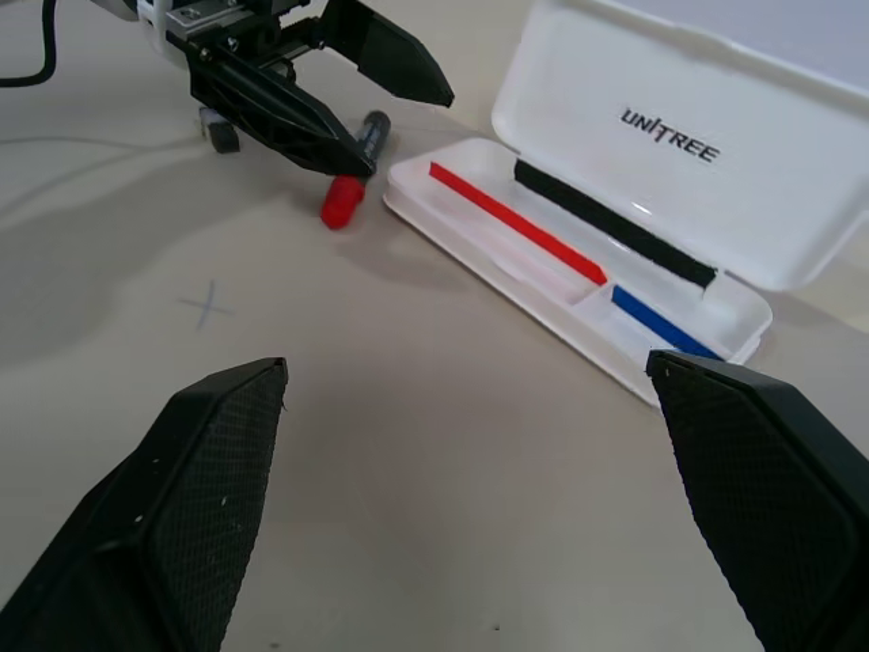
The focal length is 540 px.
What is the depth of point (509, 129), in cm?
36.7
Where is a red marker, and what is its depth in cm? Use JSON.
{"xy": [345, 196], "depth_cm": 29.7}
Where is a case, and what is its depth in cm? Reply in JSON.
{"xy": [716, 94], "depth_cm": 27.3}
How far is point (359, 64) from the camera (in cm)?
27.0
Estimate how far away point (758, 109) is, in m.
0.26
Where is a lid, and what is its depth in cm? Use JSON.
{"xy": [725, 148], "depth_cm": 28.0}
